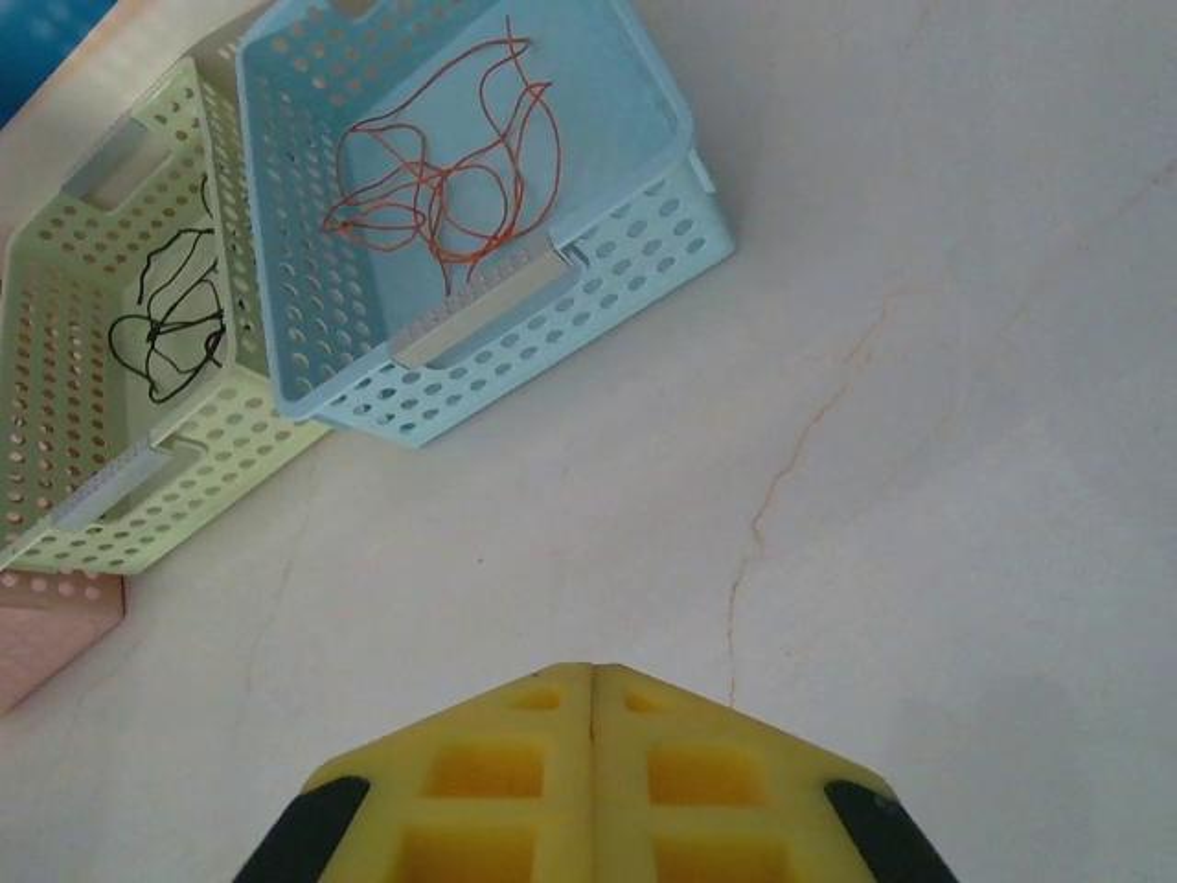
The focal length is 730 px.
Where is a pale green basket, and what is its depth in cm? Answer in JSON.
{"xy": [116, 477], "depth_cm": 35.6}
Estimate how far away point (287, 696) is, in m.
0.370
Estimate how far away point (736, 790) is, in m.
0.072
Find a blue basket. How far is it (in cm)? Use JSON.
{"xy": [377, 354], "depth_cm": 29.0}
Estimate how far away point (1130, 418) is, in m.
0.229
